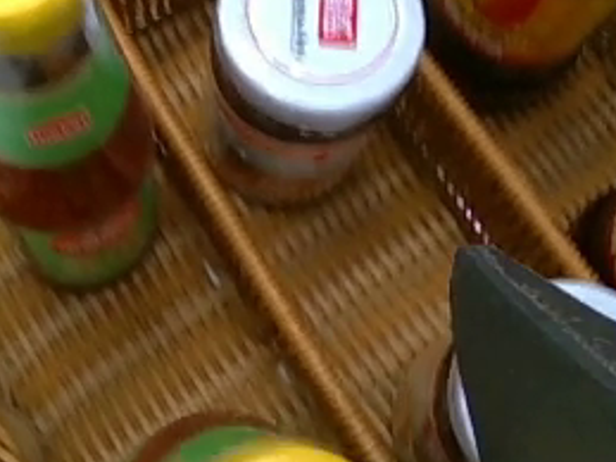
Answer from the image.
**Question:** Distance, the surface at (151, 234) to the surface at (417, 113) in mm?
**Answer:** around 105 millimetres

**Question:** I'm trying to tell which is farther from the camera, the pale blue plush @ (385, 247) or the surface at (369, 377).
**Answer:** not found

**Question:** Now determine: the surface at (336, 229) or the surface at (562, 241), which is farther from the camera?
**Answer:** the surface at (336, 229)

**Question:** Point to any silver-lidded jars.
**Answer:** (315, 17)

